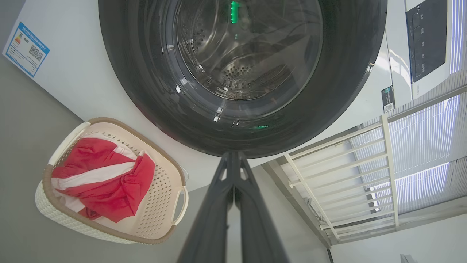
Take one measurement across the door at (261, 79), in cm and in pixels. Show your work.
True size ≈ 49.1 cm
Opposite edges: (118, 79), (366, 79)
Apparent size = 366 - 118 = 248 px
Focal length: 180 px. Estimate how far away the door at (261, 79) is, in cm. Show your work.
Depth = focal length × true size / apparent size = 180 × 49.1 / 248 = 35.6 cm
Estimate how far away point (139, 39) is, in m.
0.32
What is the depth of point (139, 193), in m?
0.41
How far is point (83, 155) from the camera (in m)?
0.37
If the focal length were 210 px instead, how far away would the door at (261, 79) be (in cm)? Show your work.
Depth = focal length × true size / apparent size = 210 × 49.1 / 248 = 41.6 cm
